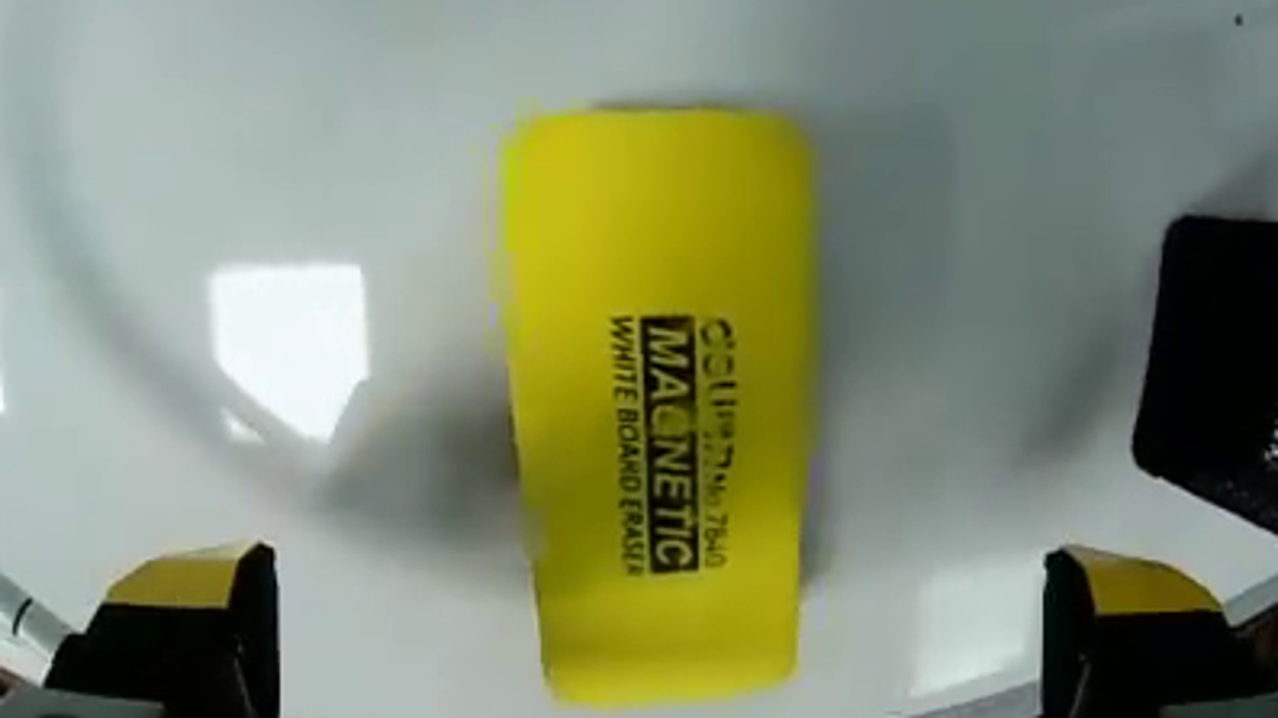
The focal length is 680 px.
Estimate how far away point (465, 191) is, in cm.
12.5
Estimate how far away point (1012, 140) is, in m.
0.14
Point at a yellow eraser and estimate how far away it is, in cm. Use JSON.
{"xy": [655, 226], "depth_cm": 10.6}
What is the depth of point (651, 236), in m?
0.11
